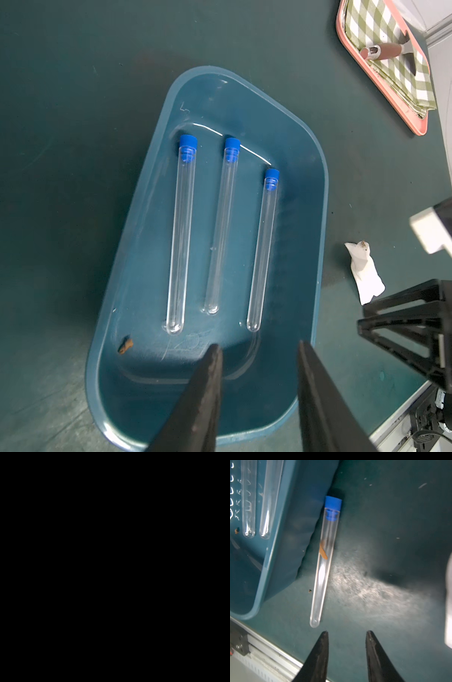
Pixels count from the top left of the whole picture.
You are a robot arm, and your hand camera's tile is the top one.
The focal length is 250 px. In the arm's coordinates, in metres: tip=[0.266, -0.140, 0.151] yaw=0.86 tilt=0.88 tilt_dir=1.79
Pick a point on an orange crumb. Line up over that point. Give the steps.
Orange crumb: pixel (126, 345)
Where the gripper would land: (160, 315)
Offset right in the picture ≈ -0.023 m
Offset up in the picture ≈ -0.017 m
Picture right, in the arm's axes = (cos(yaw), sin(yaw)) = (cos(0.86), sin(0.86)) = (0.652, 0.758)
Picture up, in the arm's axes = (-sin(yaw), cos(yaw)) = (-0.758, 0.652)
Move = offset right · picture right + offset up · picture up = -0.023 · (0.652, 0.758) + (-0.017) · (-0.758, 0.652) = (-0.002, -0.029) m
Goal = tip + move = (0.266, -0.140) + (-0.002, -0.029) = (0.264, -0.169) m
Length of the move = √((-0.002)² + (-0.029)²) = 0.029 m
Lined up already (within 0.02 m)? 0.029 ≥ 0.02, so no
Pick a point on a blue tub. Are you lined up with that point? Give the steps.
Blue tub: pixel (320, 219)
Where the gripper would land: (160, 315)
Offset right in the picture ≈ 0.123 m
Offset up in the picture ≈ 0.077 m
Picture right, in the arm's axes = (cos(yaw), sin(yaw)) = (cos(0.86), sin(0.86)) = (0.652, 0.758)
Picture up, in the arm's axes = (-sin(yaw), cos(yaw)) = (-0.758, 0.652)
Move = offset right · picture right + offset up · picture up = 0.123 · (0.652, 0.758) + 0.077 · (-0.758, 0.652) = (0.022, 0.143) m
Goal = tip + move = (0.266, -0.140) + (0.022, 0.143) = (0.288, 0.003) m
Length of the move = √(0.022² + 0.143²) = 0.145 m
Lined up (within 0.02 m)? 0.145 ≥ 0.02, so no
